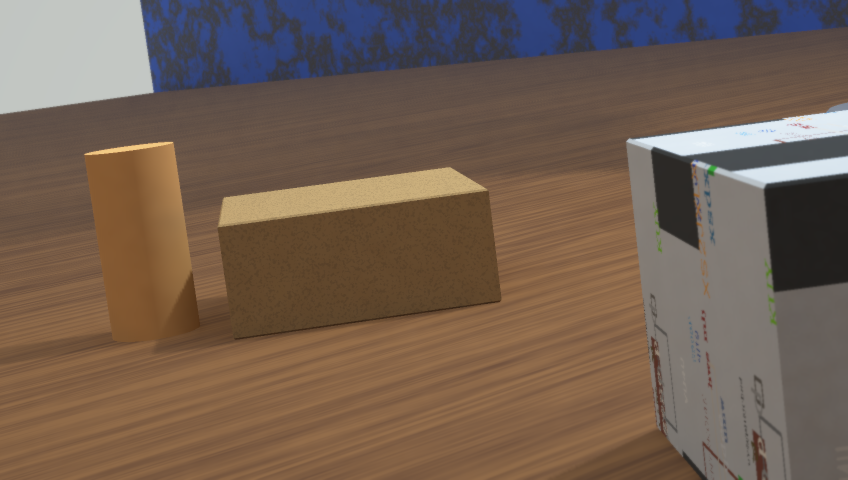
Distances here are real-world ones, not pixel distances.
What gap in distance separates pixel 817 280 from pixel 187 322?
0.403 meters

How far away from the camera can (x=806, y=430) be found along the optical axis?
0.918 feet

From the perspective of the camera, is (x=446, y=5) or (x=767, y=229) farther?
(x=446, y=5)

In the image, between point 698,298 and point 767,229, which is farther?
point 698,298

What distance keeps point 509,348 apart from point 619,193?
409mm

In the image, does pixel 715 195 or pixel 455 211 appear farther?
pixel 455 211

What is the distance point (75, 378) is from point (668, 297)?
280 millimetres

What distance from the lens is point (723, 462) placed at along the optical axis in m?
0.335

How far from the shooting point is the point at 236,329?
0.610 m

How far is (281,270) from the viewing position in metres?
0.610

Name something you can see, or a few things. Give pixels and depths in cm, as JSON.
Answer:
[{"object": "box", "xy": [357, 251], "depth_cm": 61.2}]

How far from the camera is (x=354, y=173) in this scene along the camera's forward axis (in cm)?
128.6

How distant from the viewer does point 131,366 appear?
585 millimetres

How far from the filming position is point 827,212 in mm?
275

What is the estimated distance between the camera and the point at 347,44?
15.453ft

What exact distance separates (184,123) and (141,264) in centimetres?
207.8

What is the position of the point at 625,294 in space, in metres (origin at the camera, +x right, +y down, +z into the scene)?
(0.079, 0.021, 0.604)

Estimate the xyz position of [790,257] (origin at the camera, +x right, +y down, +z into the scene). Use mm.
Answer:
(65, 3, 276)
